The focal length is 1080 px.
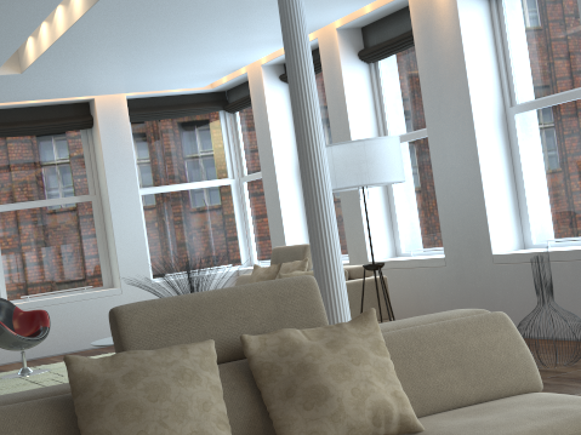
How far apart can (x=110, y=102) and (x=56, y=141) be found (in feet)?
2.72

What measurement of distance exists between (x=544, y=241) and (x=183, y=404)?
575cm

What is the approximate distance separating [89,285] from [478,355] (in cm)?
967

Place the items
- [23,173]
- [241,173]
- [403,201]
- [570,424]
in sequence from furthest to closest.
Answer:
[241,173], [23,173], [403,201], [570,424]

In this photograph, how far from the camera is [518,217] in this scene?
29.2 feet

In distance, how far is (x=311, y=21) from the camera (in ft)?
32.9

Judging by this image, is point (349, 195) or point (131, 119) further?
point (131, 119)

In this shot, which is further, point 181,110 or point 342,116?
point 181,110

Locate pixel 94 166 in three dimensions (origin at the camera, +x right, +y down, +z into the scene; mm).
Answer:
(-2437, -632, 13287)

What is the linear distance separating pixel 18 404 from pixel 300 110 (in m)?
3.25

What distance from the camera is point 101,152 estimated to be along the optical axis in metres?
13.0

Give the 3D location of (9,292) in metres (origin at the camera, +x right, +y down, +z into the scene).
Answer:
(-3.35, 0.90, 12.75)

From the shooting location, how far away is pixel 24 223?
42.3 feet

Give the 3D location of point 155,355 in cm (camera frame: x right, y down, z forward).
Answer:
(-44, 45, 350)

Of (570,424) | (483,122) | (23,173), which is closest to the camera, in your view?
(570,424)

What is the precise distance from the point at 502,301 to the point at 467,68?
6.27 feet

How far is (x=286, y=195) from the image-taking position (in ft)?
40.5

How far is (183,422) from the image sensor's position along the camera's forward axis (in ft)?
11.0

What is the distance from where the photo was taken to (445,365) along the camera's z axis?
3.97m

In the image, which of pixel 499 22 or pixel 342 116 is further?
pixel 342 116

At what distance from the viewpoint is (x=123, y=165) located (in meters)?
13.1

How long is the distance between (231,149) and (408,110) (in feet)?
13.8

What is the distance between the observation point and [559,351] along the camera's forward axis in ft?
23.5
